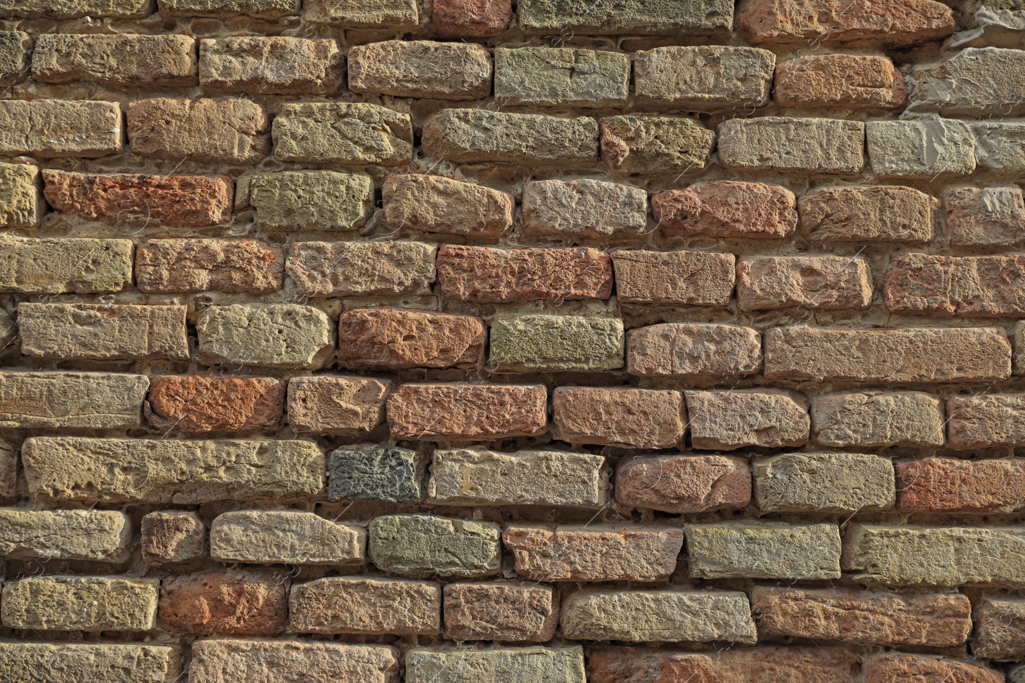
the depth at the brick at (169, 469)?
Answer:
94.6 cm
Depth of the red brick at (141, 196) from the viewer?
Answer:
97.2 cm
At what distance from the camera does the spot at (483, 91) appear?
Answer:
99.3 cm
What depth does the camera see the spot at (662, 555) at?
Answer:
94.5 cm
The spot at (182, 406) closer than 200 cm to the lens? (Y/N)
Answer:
Y
